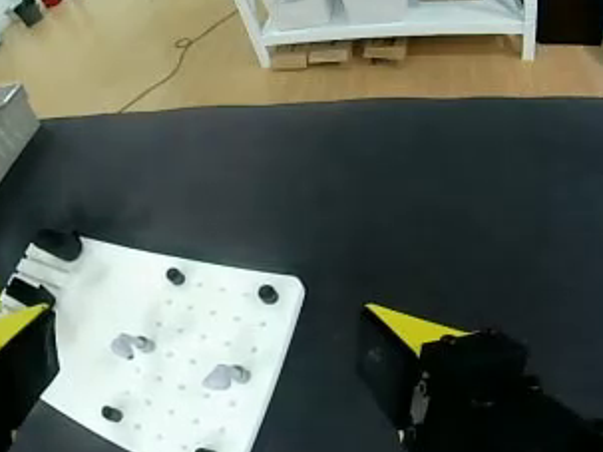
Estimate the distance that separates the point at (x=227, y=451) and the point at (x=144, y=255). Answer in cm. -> 18.4 centimeters
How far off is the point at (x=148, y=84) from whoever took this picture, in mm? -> 1949 millimeters
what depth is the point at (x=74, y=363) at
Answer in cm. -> 29.8 centimeters
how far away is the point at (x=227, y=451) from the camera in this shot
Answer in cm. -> 24.2 centimeters
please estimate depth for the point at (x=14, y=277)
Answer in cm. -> 33.1 centimeters
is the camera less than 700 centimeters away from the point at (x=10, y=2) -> Yes
